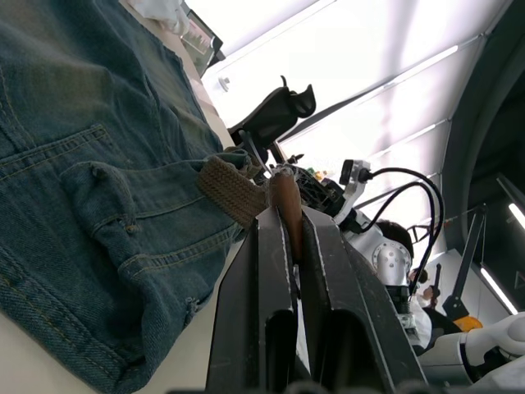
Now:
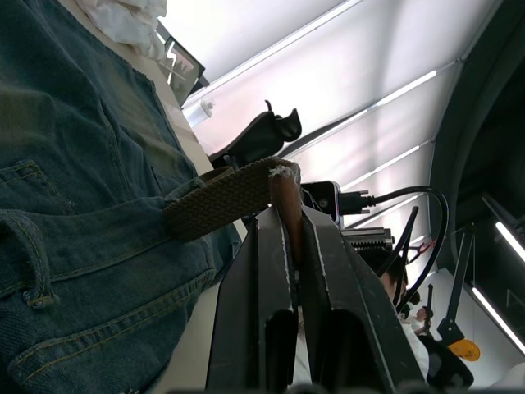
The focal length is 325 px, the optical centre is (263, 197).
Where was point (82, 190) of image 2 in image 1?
[138, 151]
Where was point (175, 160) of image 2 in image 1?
[203, 131]
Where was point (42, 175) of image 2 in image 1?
[108, 137]
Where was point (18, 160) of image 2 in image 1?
[92, 124]
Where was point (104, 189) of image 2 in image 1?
[153, 151]
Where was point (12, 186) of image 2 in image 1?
[92, 144]
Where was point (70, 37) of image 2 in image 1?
[112, 14]
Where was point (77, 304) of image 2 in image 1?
[148, 237]
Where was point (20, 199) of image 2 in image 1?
[99, 155]
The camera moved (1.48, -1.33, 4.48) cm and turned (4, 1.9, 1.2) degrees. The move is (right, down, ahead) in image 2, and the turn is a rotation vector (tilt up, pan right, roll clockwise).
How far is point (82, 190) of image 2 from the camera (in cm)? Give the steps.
Same point in image 1: (138, 151)
Lens distortion: small
Without the rotation = (138, 151) rotated by (-4, -1.9, -1.2) degrees = (126, 176)
Disparity in x = 126 − 82 = 44 px
Pixels from centre = 126 − 263 = -137 px
Depth = (focal length × move right − pixels from centre × move ahead) / disparity = (325 × 1.48 − (-137) × 4.48) / 44 = (481 − (-613.76)) / 44 = 1094.76 / 44 = 24.9 cm
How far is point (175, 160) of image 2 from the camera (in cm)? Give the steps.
Same point in image 1: (203, 131)
Lens distortion: small
Without the rotation = (203, 131) rotated by (-4, -1.9, -1.2) degrees = (191, 155)
Disparity in x = 191 − 175 = 16 px
Pixels from centre = 191 − 263 = -72 px
Depth = (focal length × move right − pixels from centre × move ahead) / disparity = (325 × 1.48 − (-72) × 4.48) / 16 = (481 − (-322.56)) / 16 = 803.56 / 16 = 50.2 cm
